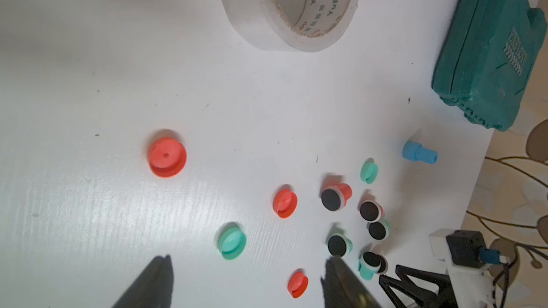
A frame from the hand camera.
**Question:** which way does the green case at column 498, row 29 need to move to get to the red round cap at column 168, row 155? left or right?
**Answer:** left

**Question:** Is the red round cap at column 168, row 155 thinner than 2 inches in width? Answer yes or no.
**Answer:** yes

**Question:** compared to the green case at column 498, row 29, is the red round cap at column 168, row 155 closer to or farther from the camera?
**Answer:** closer

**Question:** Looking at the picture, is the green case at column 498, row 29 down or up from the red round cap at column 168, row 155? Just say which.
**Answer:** up

